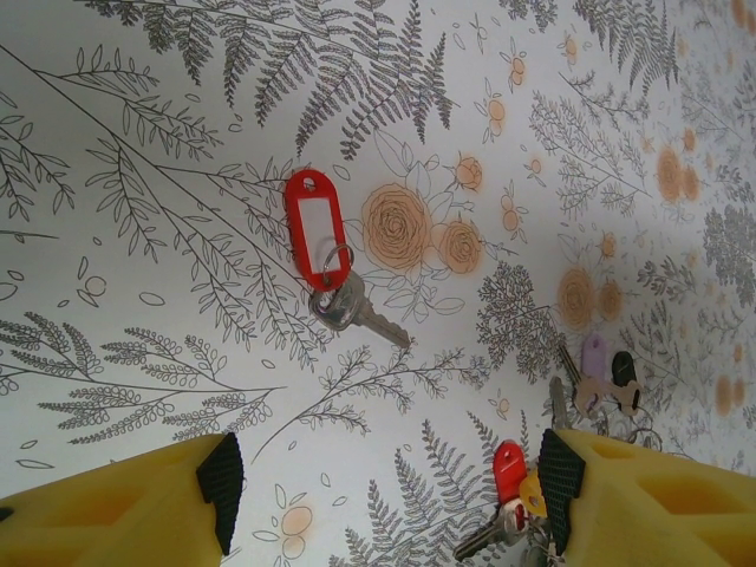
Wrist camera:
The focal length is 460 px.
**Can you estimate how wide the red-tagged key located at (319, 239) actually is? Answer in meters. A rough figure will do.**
Around 0.02 meters, I'd say.

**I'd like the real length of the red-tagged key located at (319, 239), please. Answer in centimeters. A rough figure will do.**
Best guess, 5 centimeters.

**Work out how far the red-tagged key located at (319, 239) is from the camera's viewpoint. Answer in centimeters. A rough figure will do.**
It's about 18 centimeters away.

